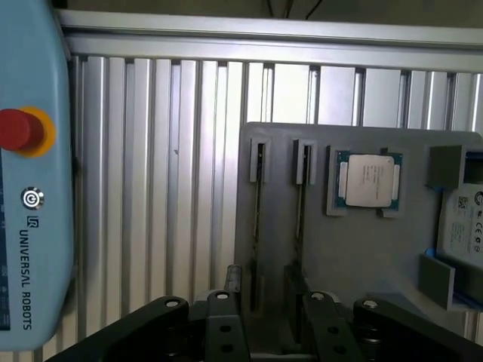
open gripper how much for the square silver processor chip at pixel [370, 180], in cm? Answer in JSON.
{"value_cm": 4}
